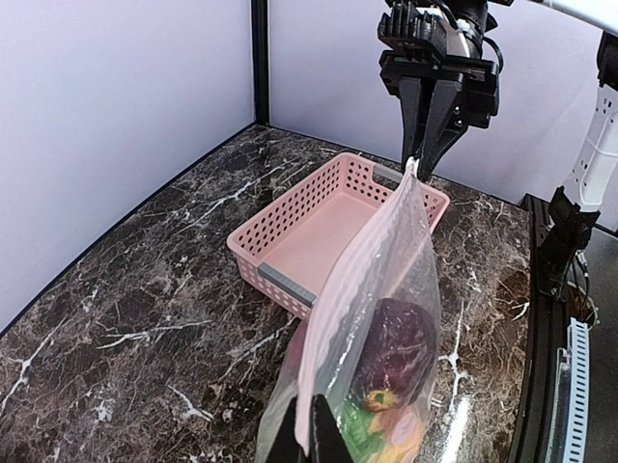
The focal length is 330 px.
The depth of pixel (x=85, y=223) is 51.1 centimeters.
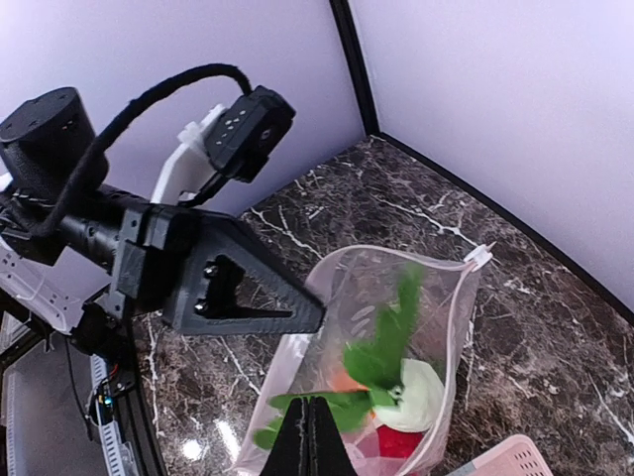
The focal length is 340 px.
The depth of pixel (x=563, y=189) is 40.9 centimeters.
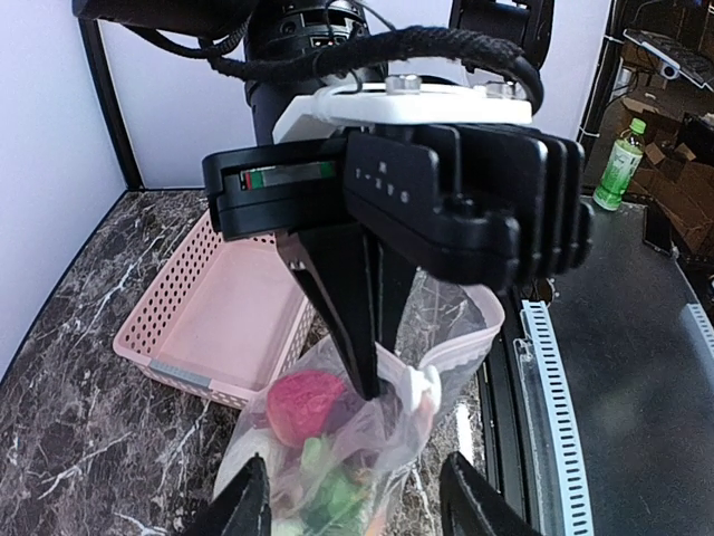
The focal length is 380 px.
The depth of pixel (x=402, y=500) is 34.9 centimeters.
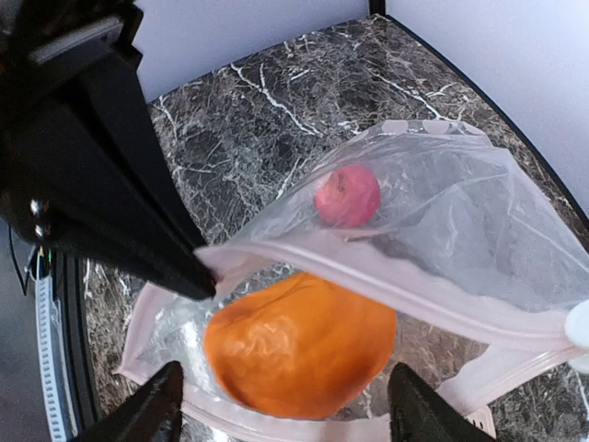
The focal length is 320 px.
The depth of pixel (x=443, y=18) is 44.4 centimeters.
